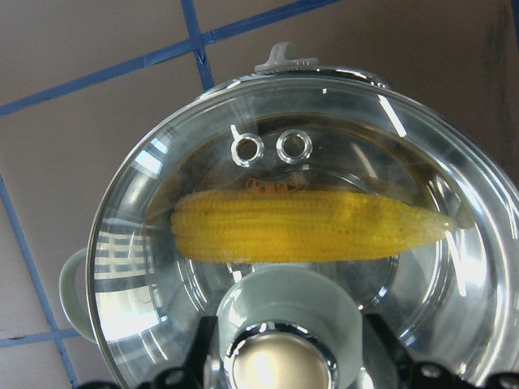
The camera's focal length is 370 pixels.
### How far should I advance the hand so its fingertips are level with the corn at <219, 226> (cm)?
Ignoring sideways offset, the corn at <219, 226> is ahead of the fingertips along the gripper's axis by 9.0 cm.

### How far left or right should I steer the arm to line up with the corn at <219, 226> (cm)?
To line the gripper up with the corn at <219, 226>, it needs to move 4.0 cm left.

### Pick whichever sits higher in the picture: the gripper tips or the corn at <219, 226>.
The corn at <219, 226> is higher in the picture.

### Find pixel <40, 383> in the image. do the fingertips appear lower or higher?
The fingertips are higher in the image.

